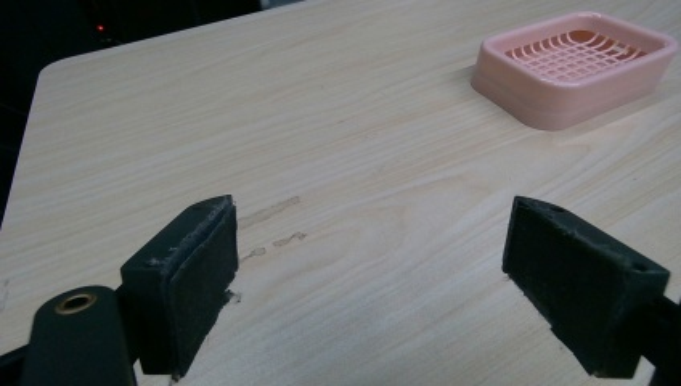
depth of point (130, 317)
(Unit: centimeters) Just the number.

6.4

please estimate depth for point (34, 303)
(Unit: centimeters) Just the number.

17.2

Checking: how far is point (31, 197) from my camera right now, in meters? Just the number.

0.224

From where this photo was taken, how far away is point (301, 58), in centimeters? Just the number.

32.9

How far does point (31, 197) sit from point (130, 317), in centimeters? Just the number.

22.8

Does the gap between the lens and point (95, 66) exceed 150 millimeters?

yes

